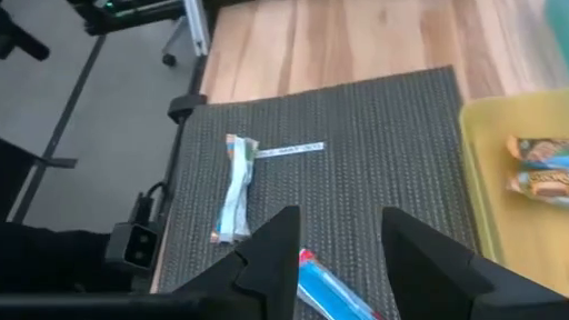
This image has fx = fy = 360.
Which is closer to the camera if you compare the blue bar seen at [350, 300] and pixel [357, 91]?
the blue bar seen at [350, 300]

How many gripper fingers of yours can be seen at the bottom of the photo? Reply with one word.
Two

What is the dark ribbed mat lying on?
A wooden surface

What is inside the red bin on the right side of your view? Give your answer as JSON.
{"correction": "The bin is yellow, not red", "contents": "wrapped snack packages"}

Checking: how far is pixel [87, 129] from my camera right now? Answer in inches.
76.5 in

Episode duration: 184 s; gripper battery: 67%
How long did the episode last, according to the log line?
The episode lasted 184 seconds.

